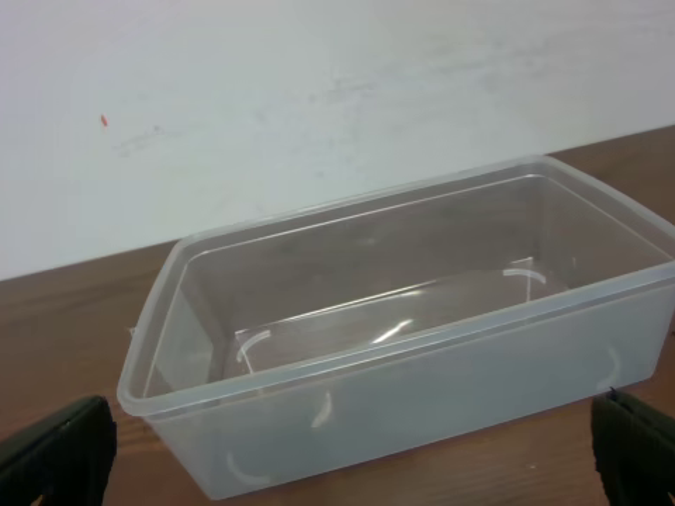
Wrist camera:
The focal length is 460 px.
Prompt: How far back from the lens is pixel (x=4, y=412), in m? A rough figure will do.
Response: Looks like 0.39 m.

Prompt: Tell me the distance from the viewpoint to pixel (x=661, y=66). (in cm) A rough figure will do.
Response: Around 58 cm.

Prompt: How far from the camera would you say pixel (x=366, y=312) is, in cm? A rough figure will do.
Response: Approximately 40 cm.

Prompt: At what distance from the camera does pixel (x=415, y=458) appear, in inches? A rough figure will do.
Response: Roughly 11 in from the viewpoint.

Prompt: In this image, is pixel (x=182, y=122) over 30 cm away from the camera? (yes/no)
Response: yes

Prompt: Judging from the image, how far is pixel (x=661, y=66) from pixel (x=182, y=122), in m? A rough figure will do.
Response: Around 0.63 m, point to point.

